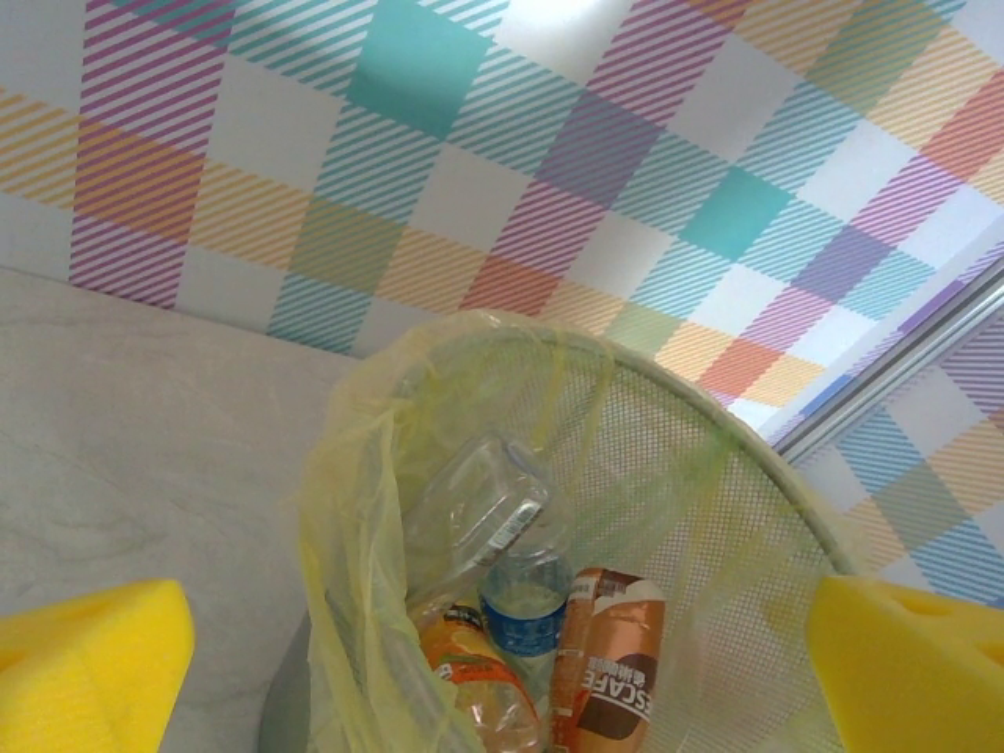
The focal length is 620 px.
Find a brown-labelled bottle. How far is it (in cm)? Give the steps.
Position in the image: (612, 675)
Edge pixels: (557, 657), (655, 670)
Size in pixels = √((655 - 557)² + (670 - 657)²) = 99 px
Actual size ≈ 5.5 cm
Distance = focal length × actual size / size in pixels = 620 × 5.5 / 99 = 34.4 cm
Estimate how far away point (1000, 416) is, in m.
0.73
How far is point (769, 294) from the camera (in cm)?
71.6
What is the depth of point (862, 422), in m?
0.88
